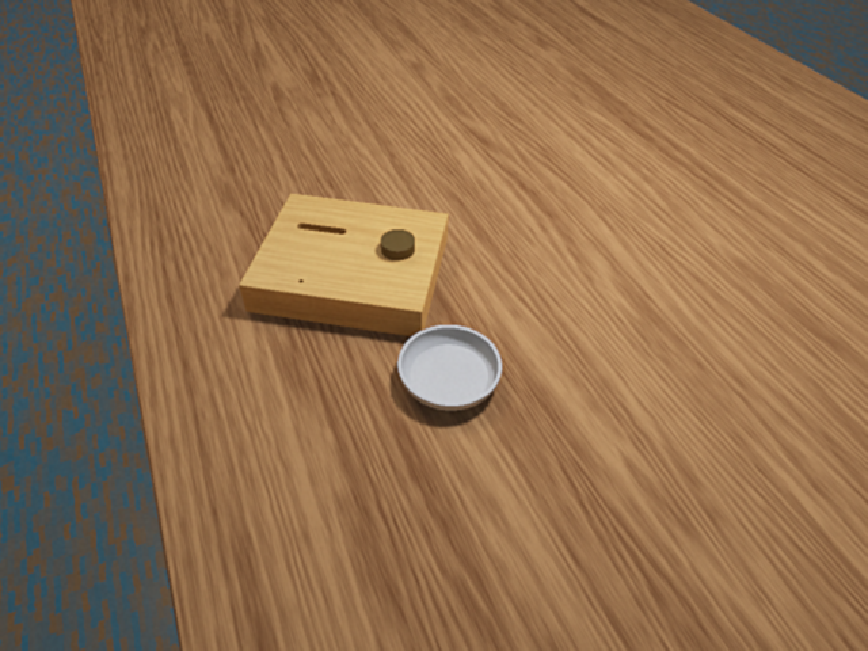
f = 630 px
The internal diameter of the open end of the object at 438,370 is 7.8cm.
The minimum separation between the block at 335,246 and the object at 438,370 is 0.7cm.
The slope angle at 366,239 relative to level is 0°.
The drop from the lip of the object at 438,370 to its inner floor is 1.4cm.
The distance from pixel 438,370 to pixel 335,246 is 15.7cm.
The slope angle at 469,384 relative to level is 0°.
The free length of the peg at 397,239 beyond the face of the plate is 1.1cm.
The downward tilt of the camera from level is 47°.
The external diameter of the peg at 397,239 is 3.1cm.
